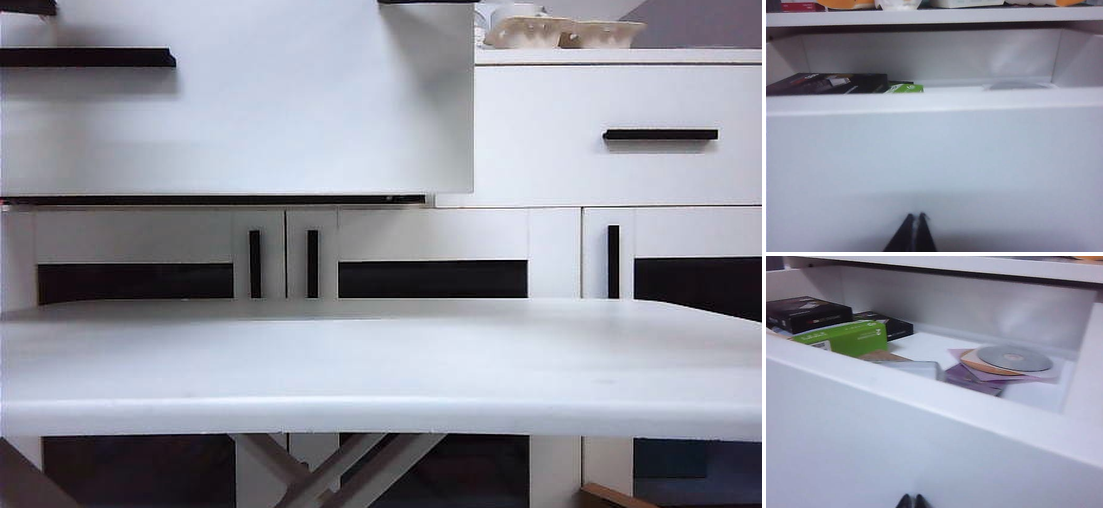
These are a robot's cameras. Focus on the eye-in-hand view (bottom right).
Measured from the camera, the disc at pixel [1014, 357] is 43.2 centimeters away.
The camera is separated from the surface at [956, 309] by 50.6 centimeters.
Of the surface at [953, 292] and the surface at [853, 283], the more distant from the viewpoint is the surface at [853, 283].
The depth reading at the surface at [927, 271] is 50.9 centimeters.
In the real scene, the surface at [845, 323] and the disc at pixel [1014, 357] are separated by 26.5 centimeters, point to point.
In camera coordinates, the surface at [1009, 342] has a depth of 48.2 centimeters.
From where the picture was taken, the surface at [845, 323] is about 43.6 centimeters away.
